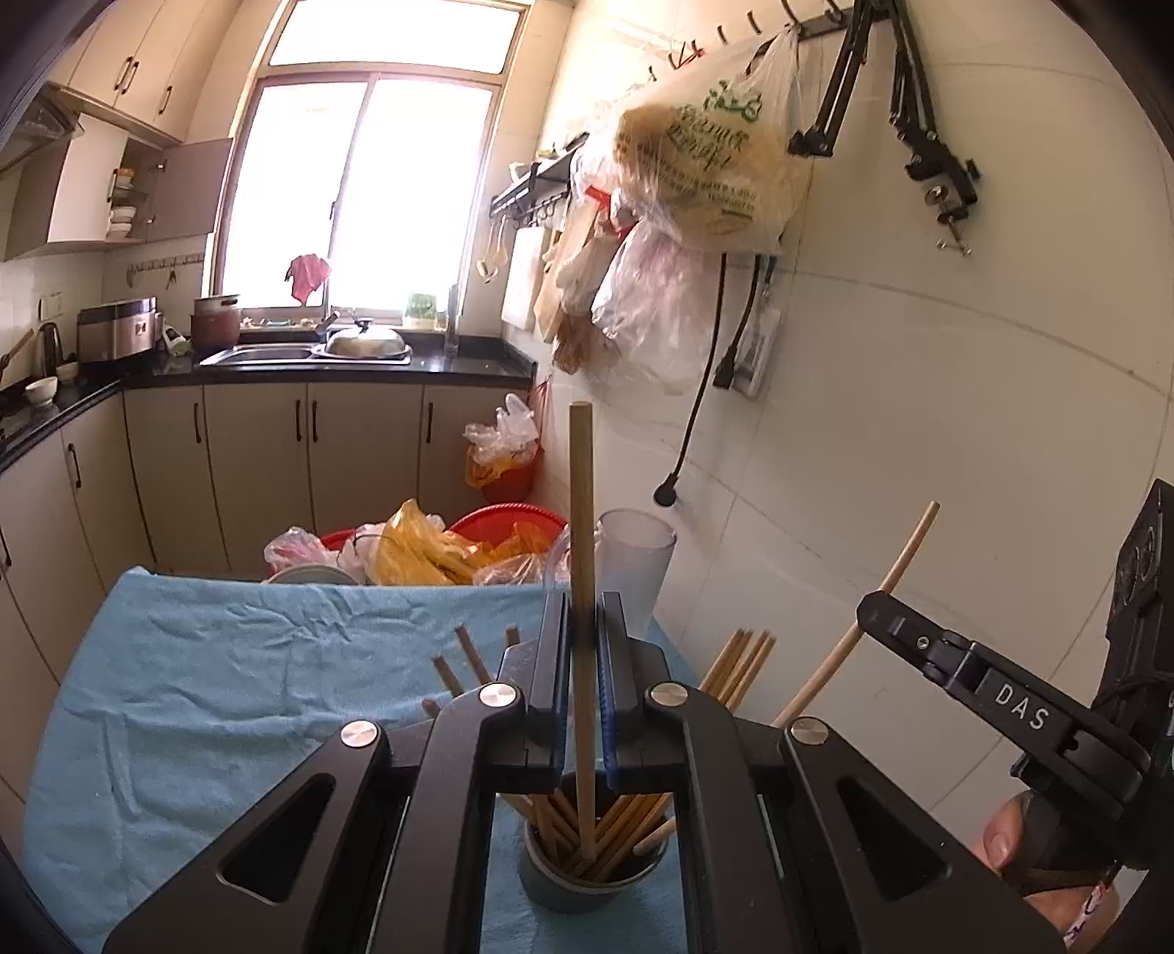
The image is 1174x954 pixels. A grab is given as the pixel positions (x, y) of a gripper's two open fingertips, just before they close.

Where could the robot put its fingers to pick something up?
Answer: [[417, 650], [522, 699]]

